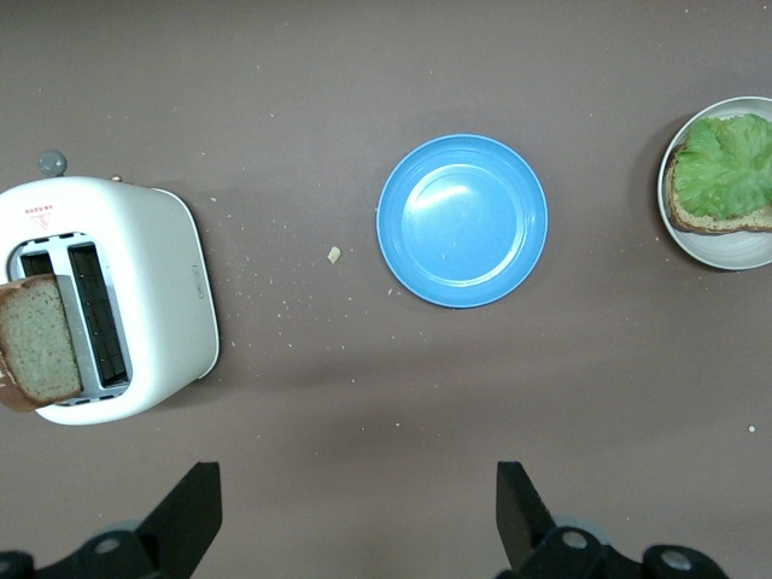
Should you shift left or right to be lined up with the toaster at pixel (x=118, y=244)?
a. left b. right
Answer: a. left
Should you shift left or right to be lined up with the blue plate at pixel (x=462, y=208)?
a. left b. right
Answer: b. right
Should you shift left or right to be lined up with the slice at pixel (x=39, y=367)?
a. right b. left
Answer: b. left
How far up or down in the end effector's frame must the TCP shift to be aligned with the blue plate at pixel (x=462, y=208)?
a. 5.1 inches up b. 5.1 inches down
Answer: a. 5.1 inches up
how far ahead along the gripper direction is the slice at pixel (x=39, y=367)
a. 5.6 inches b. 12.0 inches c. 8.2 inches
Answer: c. 8.2 inches
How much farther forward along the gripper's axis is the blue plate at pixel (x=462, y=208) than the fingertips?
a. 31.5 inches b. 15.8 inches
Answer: b. 15.8 inches
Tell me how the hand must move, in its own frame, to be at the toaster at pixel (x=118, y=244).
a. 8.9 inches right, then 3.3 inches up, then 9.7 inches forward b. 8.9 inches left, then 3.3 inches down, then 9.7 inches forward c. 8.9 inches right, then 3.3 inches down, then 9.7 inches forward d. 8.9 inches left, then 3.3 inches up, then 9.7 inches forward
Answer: d. 8.9 inches left, then 3.3 inches up, then 9.7 inches forward
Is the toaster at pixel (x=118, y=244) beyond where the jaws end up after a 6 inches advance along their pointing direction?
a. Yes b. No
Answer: a. Yes
